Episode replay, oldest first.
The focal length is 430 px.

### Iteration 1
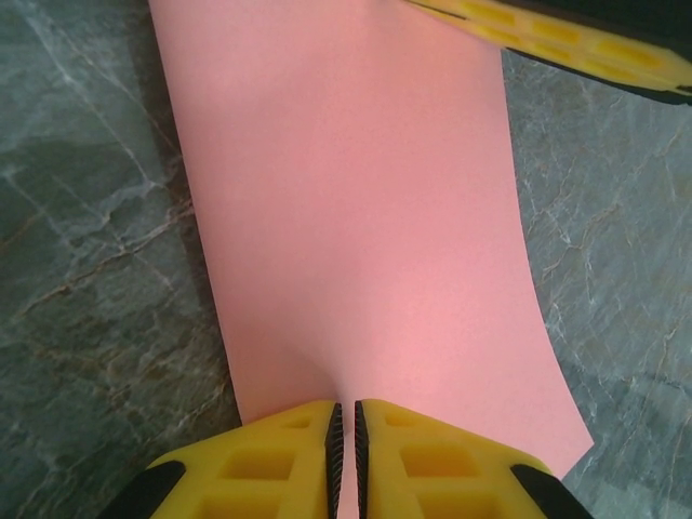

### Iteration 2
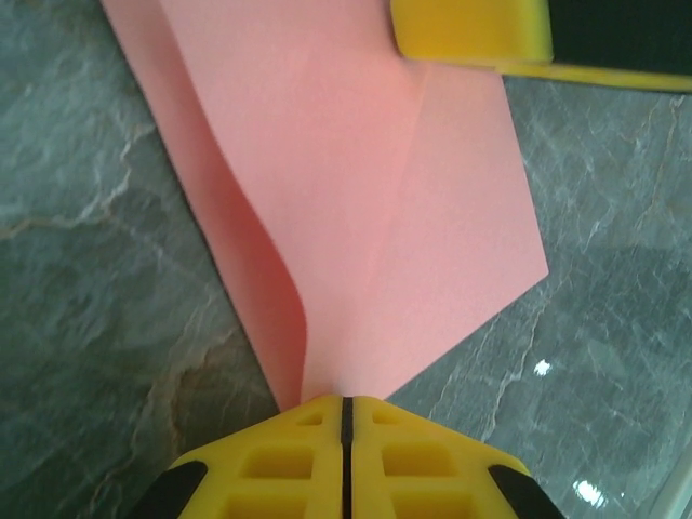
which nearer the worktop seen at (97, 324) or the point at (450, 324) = The worktop seen at (97, 324).
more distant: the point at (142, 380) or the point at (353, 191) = The point at (353, 191).
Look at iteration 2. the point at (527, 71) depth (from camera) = 9 centimeters.
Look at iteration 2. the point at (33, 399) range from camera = 7 centimeters.
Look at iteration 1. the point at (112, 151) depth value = 7 centimeters.
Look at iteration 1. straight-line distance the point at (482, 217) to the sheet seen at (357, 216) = 4 centimeters.
